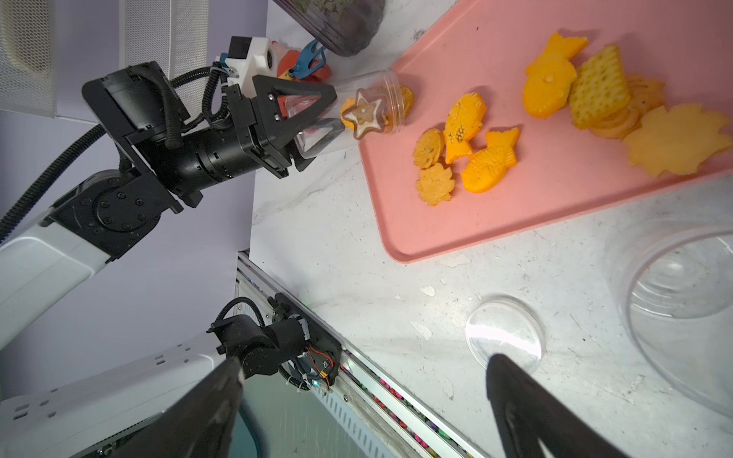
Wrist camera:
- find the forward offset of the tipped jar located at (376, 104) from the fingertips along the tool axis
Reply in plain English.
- Something like 0.230 m.
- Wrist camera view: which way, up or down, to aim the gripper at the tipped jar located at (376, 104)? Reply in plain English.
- Up, toward the tipped jar located at (376, 104).
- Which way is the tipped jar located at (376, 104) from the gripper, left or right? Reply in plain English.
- Confirmed: right.
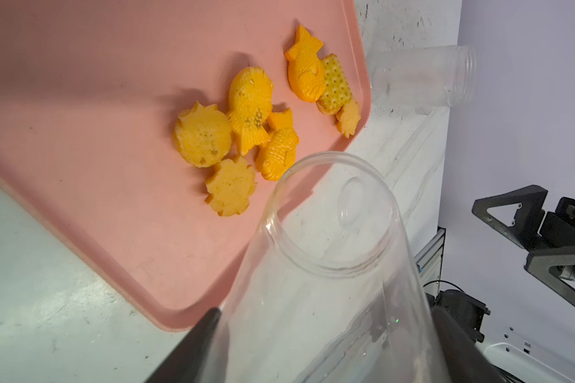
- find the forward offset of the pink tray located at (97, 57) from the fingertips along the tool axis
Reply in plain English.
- Something like 0.102 m.
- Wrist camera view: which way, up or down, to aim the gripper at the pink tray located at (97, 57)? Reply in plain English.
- Up, toward the pink tray located at (97, 57).
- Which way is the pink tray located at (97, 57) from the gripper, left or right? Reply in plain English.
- Confirmed: left.
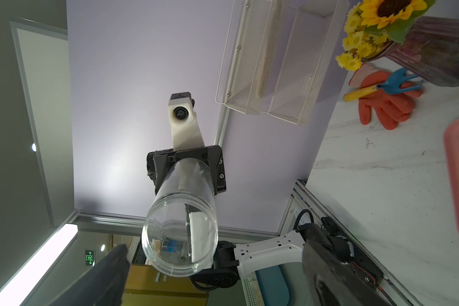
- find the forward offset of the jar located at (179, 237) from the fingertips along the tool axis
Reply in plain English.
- Something like 0.041 m.
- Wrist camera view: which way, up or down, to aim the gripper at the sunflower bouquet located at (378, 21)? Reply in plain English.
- Up, toward the sunflower bouquet located at (378, 21).
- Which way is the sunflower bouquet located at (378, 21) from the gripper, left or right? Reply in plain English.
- Confirmed: right.
